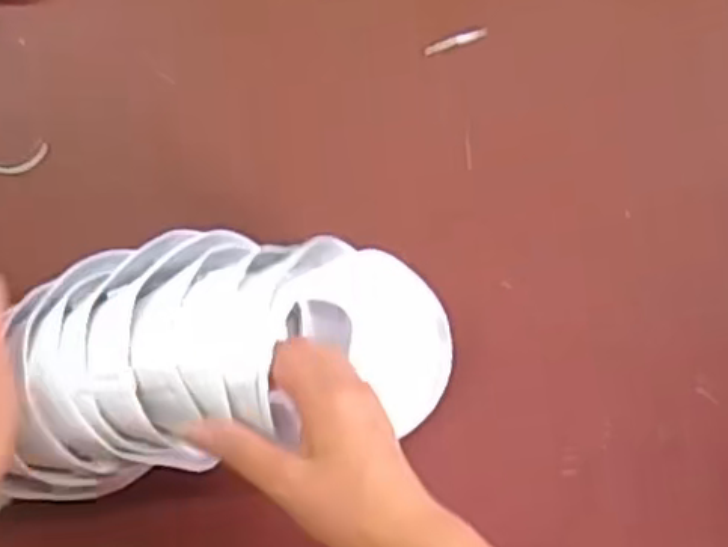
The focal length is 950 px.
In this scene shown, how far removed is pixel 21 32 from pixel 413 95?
0.851 ft

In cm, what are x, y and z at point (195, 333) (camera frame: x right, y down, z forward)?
(-9.1, 3.3, 51.2)

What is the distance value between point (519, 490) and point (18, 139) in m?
0.406

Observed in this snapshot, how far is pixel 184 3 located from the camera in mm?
615

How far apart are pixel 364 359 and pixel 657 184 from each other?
0.834 feet

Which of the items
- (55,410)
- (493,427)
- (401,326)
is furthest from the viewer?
(493,427)

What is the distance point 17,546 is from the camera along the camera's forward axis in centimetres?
56.4

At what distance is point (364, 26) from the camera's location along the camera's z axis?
0.646 metres

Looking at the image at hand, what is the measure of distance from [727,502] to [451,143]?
0.319 meters

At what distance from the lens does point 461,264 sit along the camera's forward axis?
655 millimetres

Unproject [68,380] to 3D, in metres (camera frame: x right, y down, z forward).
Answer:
(-0.159, 0.058, 0.506)

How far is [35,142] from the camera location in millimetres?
597

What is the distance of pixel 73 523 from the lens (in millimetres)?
582

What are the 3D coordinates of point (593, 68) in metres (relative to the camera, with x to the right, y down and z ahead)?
(0.161, -0.144, 0.676)

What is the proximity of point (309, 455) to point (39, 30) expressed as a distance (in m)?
0.326

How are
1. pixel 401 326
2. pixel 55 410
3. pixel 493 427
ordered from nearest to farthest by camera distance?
pixel 55 410 → pixel 401 326 → pixel 493 427

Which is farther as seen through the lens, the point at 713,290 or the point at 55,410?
the point at 713,290

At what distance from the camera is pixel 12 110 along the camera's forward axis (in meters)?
0.594

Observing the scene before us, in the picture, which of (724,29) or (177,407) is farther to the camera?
(724,29)

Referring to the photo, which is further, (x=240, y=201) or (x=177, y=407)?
(x=240, y=201)

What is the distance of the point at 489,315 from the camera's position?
2.165 feet

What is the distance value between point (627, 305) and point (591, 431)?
0.304 feet

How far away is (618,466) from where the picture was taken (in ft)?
2.218
